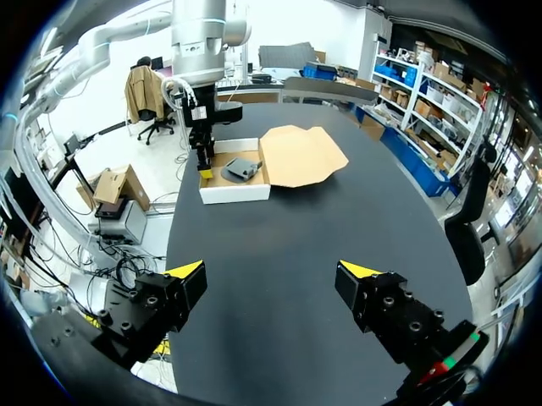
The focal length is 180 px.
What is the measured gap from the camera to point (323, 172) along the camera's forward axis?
0.359 meters

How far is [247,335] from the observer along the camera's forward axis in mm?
203

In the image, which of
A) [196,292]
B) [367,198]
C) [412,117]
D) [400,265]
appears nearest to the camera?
[196,292]

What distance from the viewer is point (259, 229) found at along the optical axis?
0.327m

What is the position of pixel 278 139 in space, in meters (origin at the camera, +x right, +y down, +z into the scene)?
(0.015, -0.176, 0.475)

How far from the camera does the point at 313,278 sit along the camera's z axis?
26.8 cm

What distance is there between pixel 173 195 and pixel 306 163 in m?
1.343

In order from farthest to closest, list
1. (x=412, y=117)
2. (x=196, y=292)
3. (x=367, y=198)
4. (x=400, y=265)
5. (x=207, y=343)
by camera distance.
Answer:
(x=412, y=117) → (x=367, y=198) → (x=400, y=265) → (x=207, y=343) → (x=196, y=292)

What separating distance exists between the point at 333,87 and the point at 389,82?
1876 millimetres

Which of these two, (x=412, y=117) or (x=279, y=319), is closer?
(x=279, y=319)

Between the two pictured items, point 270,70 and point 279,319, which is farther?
point 270,70

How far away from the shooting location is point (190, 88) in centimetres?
22.4

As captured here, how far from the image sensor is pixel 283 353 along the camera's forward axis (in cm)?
18.5

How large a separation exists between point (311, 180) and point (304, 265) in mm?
162

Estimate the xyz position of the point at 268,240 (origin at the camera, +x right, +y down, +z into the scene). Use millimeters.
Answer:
(-7, 66, 313)

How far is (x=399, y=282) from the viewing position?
6.3cm

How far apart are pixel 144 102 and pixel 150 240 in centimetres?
167.9

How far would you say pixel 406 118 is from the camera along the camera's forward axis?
6.661 ft

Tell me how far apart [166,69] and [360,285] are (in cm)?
349.8

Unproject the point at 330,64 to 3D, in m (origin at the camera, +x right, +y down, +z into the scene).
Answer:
(1.138, -2.731, 2.585)

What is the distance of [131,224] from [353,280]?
1.212 metres

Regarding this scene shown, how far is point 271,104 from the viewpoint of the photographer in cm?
82.5

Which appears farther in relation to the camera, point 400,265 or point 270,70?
point 270,70
